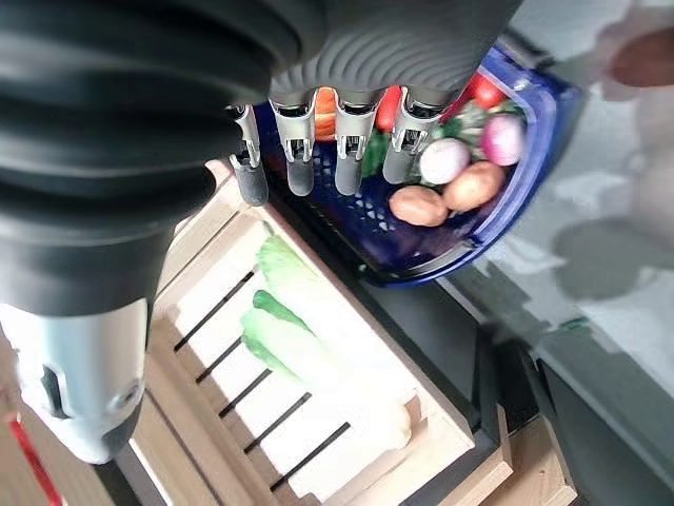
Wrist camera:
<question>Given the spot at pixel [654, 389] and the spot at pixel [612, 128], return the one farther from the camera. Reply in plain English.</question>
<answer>The spot at pixel [654, 389], it's more distant.</answer>
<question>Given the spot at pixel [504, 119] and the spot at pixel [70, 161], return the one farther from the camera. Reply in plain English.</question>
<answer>The spot at pixel [504, 119], it's more distant.</answer>
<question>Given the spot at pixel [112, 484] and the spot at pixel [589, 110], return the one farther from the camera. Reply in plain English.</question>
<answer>The spot at pixel [589, 110], it's more distant.</answer>
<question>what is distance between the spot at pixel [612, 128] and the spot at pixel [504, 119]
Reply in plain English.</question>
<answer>Around 24.2 cm.</answer>
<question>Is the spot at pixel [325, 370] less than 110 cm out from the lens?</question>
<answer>Yes</answer>
